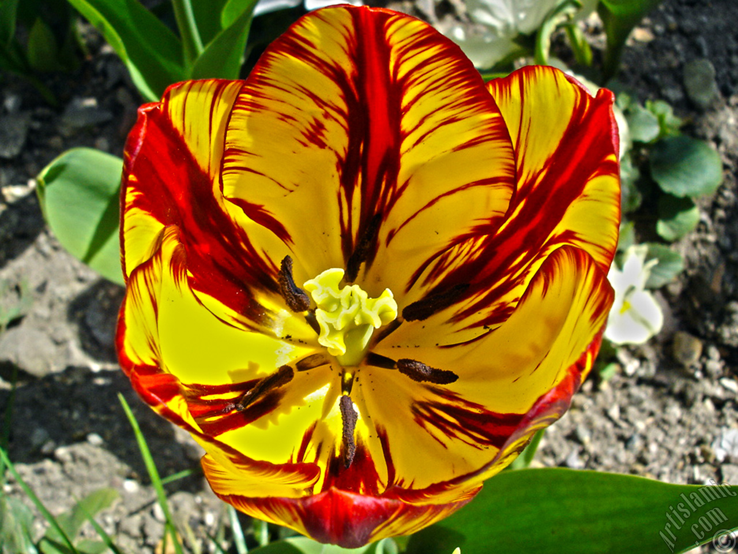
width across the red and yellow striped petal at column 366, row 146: 5cm
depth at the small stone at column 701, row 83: 31cm
